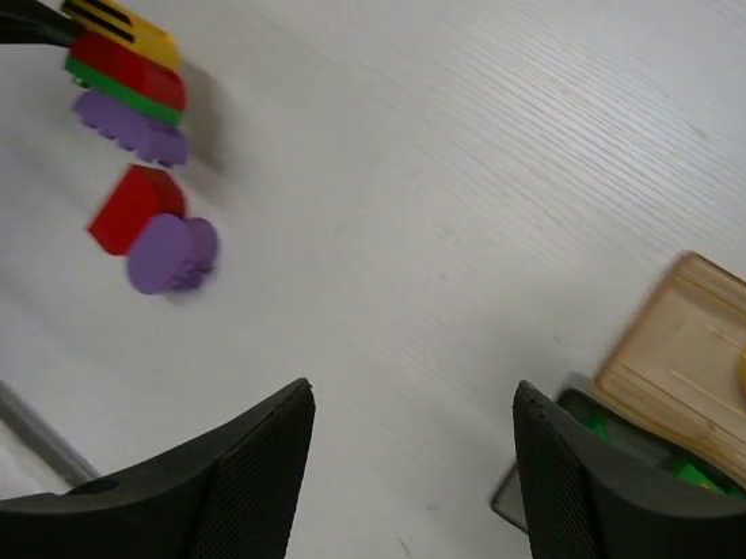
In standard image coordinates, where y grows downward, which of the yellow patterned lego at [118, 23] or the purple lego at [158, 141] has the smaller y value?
The yellow patterned lego
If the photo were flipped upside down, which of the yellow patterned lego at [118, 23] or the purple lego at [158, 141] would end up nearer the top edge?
The purple lego
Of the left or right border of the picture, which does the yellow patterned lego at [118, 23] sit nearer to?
Left
